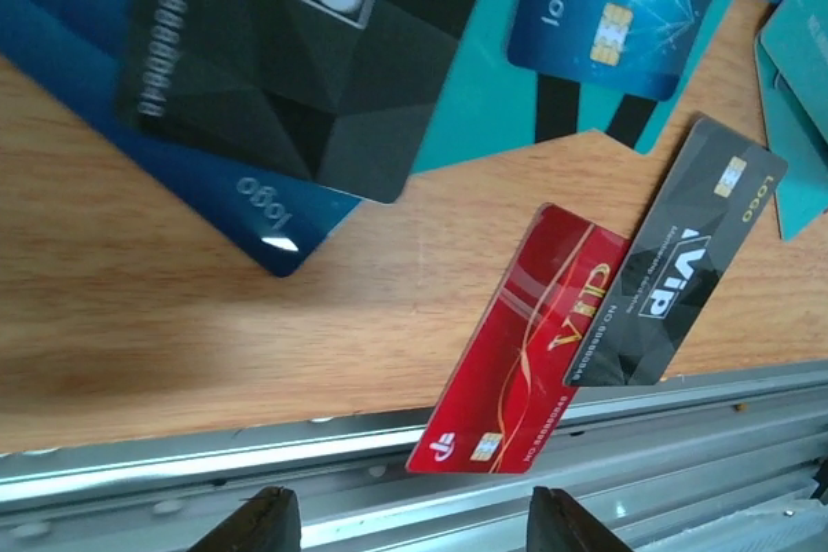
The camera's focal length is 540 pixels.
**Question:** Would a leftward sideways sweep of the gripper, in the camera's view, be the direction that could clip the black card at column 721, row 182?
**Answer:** no

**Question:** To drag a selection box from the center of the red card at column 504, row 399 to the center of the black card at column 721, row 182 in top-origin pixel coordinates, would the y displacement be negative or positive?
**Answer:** negative

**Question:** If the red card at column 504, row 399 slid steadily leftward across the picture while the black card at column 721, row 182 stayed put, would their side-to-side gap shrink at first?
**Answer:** no

